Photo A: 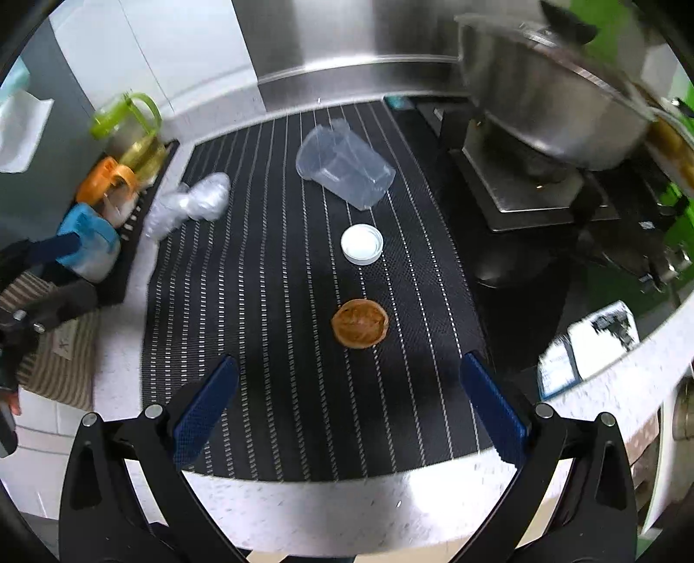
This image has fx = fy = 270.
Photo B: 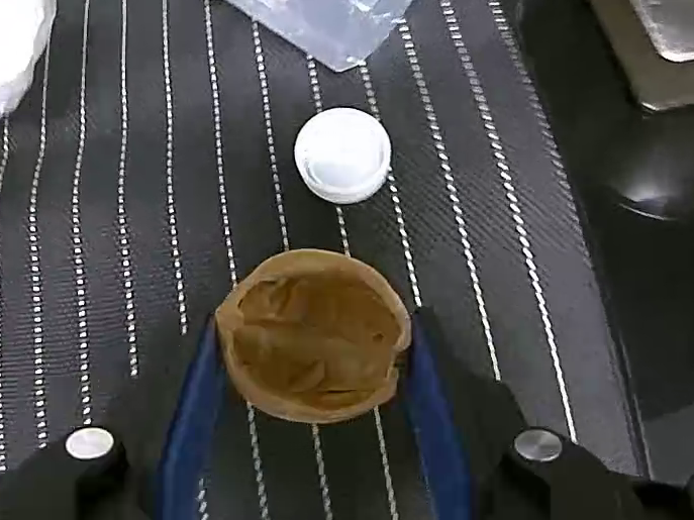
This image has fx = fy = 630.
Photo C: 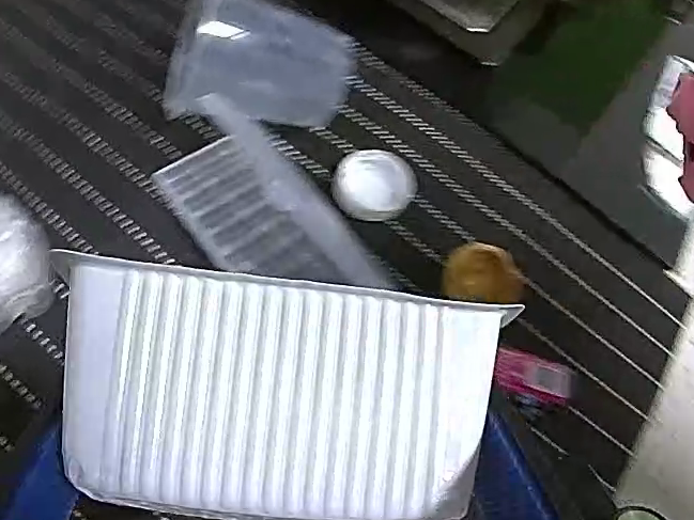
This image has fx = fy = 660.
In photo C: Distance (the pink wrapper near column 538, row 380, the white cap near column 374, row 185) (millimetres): 112
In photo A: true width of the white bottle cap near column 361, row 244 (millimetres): 33
